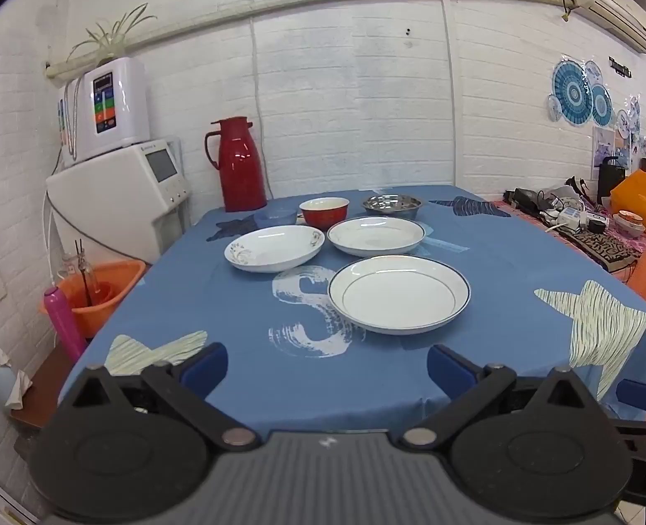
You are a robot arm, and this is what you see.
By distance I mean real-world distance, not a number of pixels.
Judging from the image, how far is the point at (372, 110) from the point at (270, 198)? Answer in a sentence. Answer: The distance from the point at (372, 110) to the point at (270, 198) is 46.8 centimeters.
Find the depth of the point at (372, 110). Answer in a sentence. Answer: From where the picture was taken, the point at (372, 110) is about 95.6 centimeters away.
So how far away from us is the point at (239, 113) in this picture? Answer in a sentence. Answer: The distance between the lens and the point at (239, 113) is 92.7 centimeters.
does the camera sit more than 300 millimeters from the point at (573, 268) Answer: Yes
